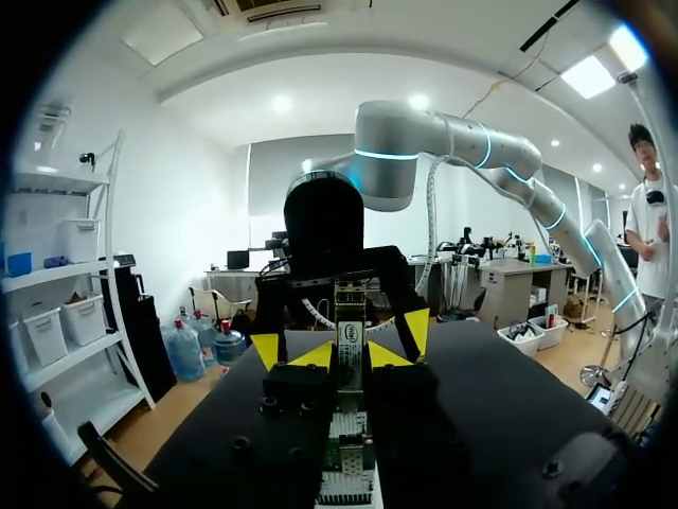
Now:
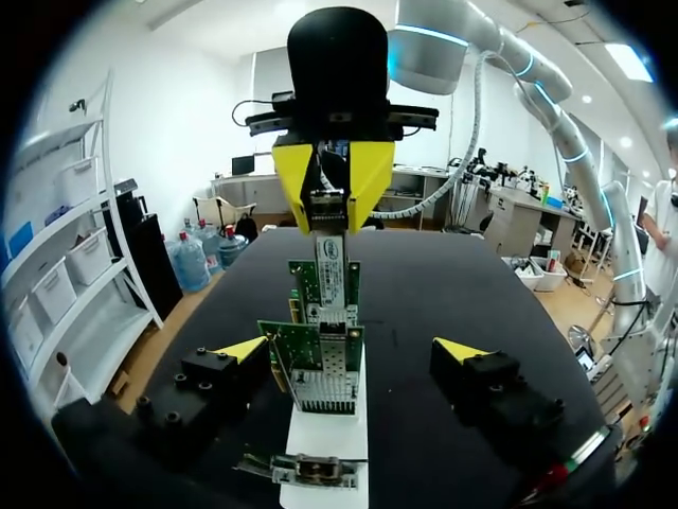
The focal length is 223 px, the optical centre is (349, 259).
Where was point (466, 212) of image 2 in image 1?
[459, 293]
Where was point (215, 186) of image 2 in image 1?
[211, 278]
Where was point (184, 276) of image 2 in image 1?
[179, 363]
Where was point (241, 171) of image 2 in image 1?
[236, 265]
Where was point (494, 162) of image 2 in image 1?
[479, 239]
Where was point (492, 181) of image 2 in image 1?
[480, 258]
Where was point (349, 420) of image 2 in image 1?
[366, 508]
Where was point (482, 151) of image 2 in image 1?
[467, 229]
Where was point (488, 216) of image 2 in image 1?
[481, 294]
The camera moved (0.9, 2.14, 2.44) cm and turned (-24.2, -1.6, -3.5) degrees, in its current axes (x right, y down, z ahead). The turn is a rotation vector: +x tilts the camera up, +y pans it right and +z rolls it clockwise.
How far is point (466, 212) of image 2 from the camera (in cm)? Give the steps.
Same point in image 1: (459, 293)
Lens distortion: too large to triangulate
Depth ≈ 218.6 cm
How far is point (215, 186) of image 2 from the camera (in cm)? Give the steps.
Same point in image 1: (211, 278)
Lens distortion: too large to triangulate
Depth ≈ 233.6 cm
